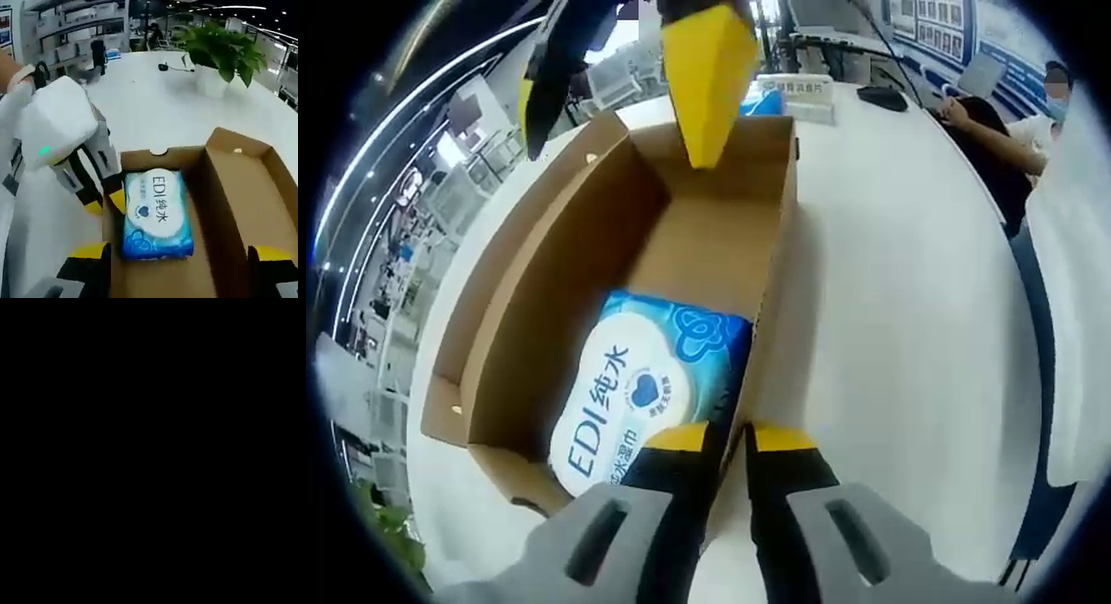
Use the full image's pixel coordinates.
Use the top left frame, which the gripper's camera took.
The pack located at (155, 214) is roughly 87 millimeters across.
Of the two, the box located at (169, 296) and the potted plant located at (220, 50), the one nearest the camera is the box.
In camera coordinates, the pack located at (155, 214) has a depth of 213 millimeters.
